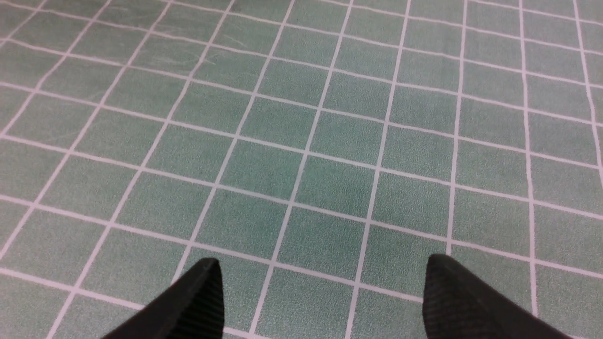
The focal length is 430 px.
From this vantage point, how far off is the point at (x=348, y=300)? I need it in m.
approximately 0.226 metres

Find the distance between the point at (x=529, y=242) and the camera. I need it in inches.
approximately 9.8 inches

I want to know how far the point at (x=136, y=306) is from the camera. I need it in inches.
approximately 8.6 inches

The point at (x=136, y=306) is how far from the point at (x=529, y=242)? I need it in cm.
approximately 22.0 centimetres

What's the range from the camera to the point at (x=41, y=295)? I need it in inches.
approximately 8.7 inches

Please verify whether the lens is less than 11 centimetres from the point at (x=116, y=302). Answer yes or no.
no

